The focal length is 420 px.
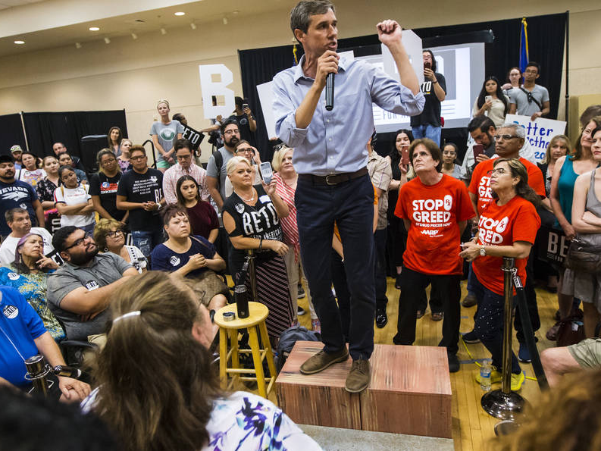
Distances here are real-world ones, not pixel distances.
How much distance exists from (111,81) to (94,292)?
30.6 feet

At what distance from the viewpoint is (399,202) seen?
289 cm

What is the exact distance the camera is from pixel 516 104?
6164 millimetres

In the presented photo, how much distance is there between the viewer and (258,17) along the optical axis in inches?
344

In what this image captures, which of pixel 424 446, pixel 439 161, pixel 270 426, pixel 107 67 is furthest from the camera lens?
pixel 107 67

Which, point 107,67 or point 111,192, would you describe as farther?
point 107,67

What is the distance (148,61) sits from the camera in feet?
32.7

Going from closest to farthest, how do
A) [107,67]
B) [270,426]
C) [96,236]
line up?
[270,426], [96,236], [107,67]

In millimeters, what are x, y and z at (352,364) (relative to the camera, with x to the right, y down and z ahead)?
(260, 679, 2048)

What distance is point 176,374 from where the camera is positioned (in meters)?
1.00

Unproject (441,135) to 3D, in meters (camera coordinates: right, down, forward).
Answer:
(2.57, -1.64, 7.37)

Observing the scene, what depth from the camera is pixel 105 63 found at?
10.3 meters

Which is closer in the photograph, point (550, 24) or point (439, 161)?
point (439, 161)

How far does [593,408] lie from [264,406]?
0.77 meters

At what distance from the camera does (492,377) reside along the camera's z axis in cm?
263

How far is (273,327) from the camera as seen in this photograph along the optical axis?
3.09 m

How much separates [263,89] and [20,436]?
16.2 ft

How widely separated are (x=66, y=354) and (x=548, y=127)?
472cm

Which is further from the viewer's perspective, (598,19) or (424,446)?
(598,19)

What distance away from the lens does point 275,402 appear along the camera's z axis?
2592mm

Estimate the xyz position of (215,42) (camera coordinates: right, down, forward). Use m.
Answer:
(-1.88, -4.10, 9.28)

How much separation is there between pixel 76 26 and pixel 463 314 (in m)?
8.99

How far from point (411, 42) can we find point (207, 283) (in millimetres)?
3370
